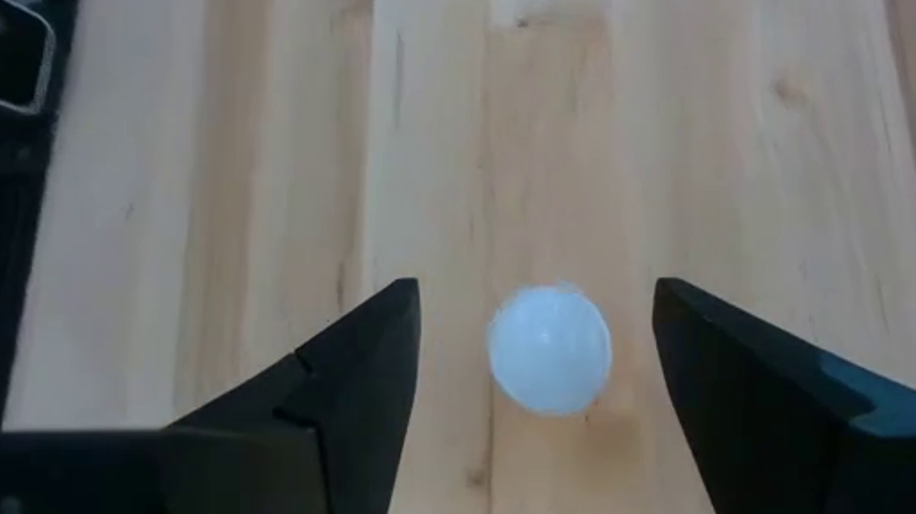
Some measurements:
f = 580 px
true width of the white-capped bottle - 0.026 metres
